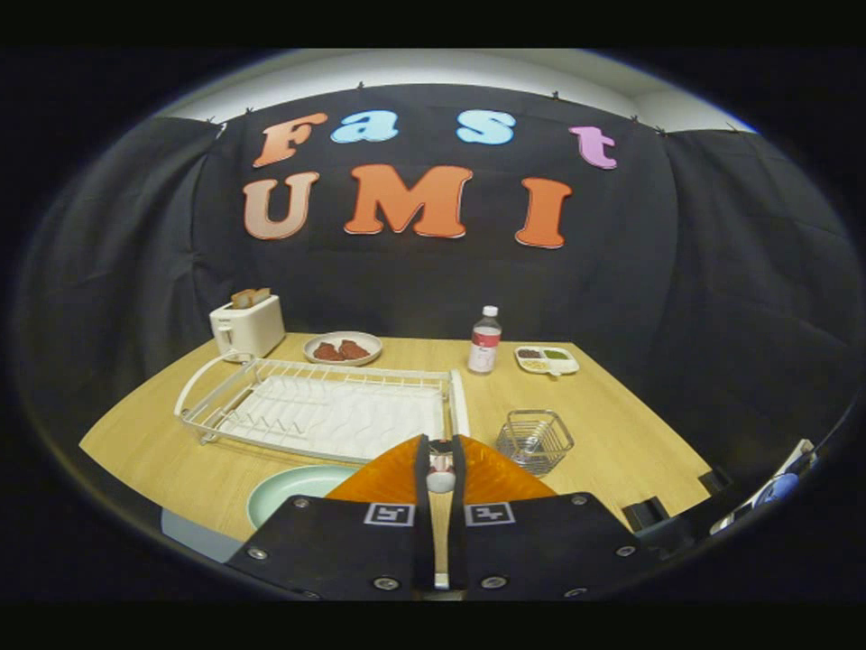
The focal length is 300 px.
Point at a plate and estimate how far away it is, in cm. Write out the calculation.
Pixel: (334, 337)
Edges: (304, 348), (382, 348)
Size in pixels = 382 - 304 = 78 px
True size ~ 20.0 cm
Distance from the camera = focal length * true size / size in pixels = 300 * 20.0 / 78 = 76.9 cm
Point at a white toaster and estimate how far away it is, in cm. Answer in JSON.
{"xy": [249, 332], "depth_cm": 58.2}
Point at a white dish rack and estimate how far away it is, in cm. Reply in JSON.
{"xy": [326, 412], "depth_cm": 47.9}
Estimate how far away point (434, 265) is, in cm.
81.3
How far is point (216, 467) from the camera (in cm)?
30.7
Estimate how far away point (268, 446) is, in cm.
35.7
